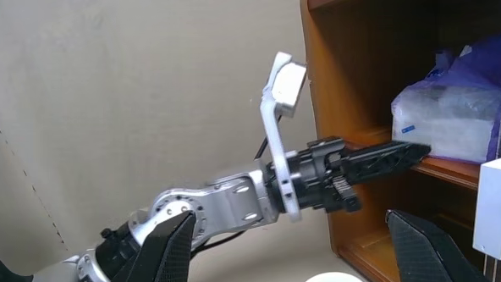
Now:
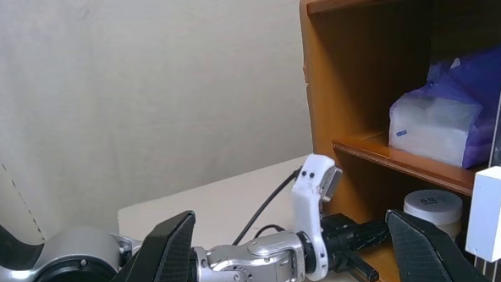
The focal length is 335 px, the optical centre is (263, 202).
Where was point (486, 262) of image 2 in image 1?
[496, 260]
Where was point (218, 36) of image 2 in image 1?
[228, 39]
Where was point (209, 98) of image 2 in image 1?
[220, 101]
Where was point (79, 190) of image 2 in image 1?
[95, 194]
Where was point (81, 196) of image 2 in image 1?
[97, 200]
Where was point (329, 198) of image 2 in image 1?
moved
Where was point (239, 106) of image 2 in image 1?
[250, 108]
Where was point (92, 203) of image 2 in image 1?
[108, 207]
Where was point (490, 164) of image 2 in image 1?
[497, 156]
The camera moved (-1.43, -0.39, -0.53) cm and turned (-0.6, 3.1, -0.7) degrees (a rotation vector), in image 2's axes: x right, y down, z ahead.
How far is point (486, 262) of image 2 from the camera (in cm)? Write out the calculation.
In image 1: (496, 260)
Lens distortion: small
Corrected for the turn = (496, 260) rotated by (0.6, -3.1, 0.7) degrees = (469, 257)
Parallax in x = 469 - 486 = -17 px
Pixels from centre = 469 - 263 = 206 px
Depth = (focal length * move right - pixels from centre * move ahead) / parallax = (335 * (-1.43) - 206 * (-0.53)) / (-17) = (-479.05 - (-109.18)) / (-17) = -369.87 / (-17) = 21.8 cm
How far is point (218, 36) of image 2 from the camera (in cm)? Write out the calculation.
In image 1: (228, 39)
Lens distortion: small
Corrected for the turn = (228, 39) rotated by (0.6, -3.1, 0.7) degrees = (211, 33)
Parallax in x = 211 - 218 = -7 px, too small to triangulate
Depth: about 76.7 cm
